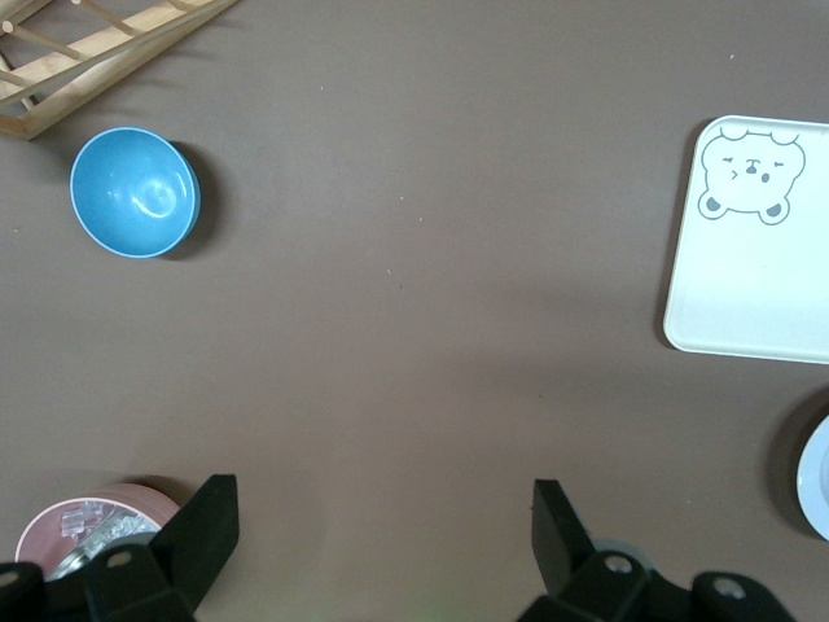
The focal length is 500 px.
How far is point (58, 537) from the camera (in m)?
0.604
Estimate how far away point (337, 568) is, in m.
0.659
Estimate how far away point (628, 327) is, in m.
0.597
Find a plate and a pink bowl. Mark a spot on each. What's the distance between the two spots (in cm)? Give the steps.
Plate: at (749, 281), depth ≈ 58.4 cm
Pink bowl: at (42, 544), depth ≈ 59.7 cm
Offset across the image ≈ 89.5 cm
Depth offset = 59.7 − 58.4 = 1.3 cm
Distance = √(offset across the image² + depth offset²) = √(89.5² + 1.3²) = 89.5 cm
